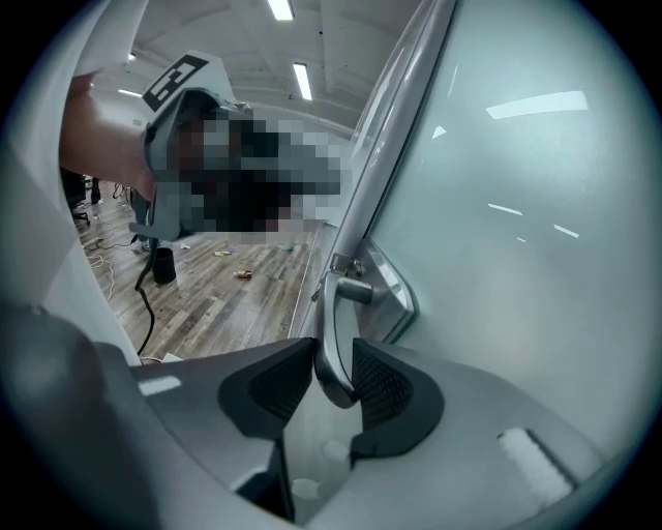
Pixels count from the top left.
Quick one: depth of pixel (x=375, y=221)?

Close to 25.5 centimeters.

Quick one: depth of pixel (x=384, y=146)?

Close to 19.7 centimeters.

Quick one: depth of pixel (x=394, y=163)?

Close to 20.5 centimeters.

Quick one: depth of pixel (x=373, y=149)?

Close to 21.3 centimeters.

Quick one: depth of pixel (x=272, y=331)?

Close to 108.7 centimeters.

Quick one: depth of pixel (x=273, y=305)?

Close to 129.5 centimeters.

